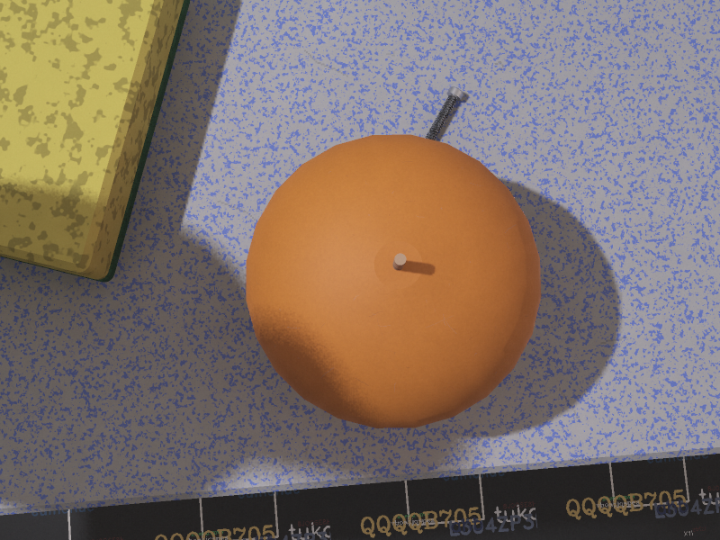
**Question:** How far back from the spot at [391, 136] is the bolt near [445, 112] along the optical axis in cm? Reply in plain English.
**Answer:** Behind the spot at [391, 136], at a greater camera distance, sits the bolt near [445, 112], by 4.8 cm.

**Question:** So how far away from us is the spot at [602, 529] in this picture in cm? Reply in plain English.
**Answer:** Judging by eye, the spot at [602, 529] is 108.8 cm from the camera.

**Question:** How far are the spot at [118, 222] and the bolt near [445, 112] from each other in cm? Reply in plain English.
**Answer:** Straight-line distance, the spot at [118, 222] to the bolt near [445, 112]: 9.9 cm.

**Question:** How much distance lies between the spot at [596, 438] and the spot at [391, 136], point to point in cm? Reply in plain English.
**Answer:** Between the spot at [596, 438] and the spot at [391, 136], the distance is 10.8 cm.

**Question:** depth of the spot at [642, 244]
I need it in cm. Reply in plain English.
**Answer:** The photo places the spot at [642, 244] at a depth of 28.5 cm.

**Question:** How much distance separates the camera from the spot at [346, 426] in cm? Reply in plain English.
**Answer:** From the viewpoint of this photo, the spot at [346, 426] is 27.9 cm away.

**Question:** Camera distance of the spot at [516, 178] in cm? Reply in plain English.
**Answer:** The spot at [516, 178] sits 28.8 cm from the camera.

